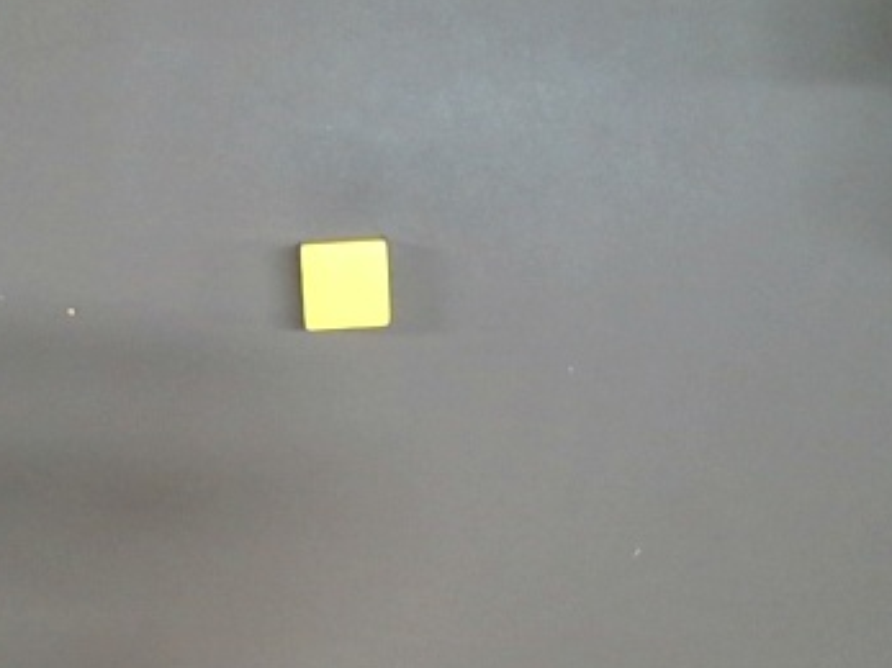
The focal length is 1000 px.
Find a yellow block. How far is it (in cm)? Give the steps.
Position in the image: (343, 273)
Edge pixels: (302, 285), (389, 285)
Span in the image = 389 - 302 = 87 px
Actual span: about 5.0 cm
Distance from the camera = focal length * actual span / span in the image = 1000 * 5.0 / 87 = 57.5 cm
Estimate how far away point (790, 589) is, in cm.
64.0
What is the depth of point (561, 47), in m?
0.589
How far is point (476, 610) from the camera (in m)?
0.647
